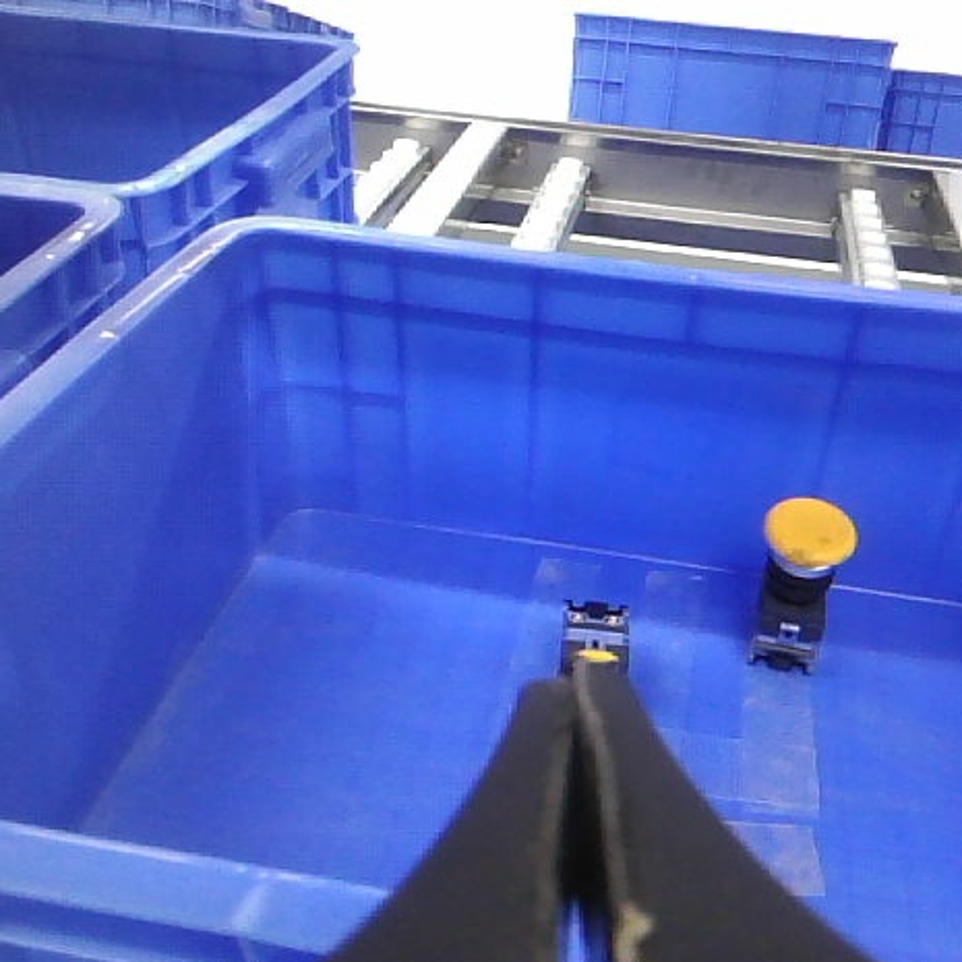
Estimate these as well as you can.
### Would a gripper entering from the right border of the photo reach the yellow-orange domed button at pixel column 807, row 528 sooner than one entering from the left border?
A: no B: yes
B: yes

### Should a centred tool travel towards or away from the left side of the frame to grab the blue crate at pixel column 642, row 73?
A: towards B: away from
B: away from

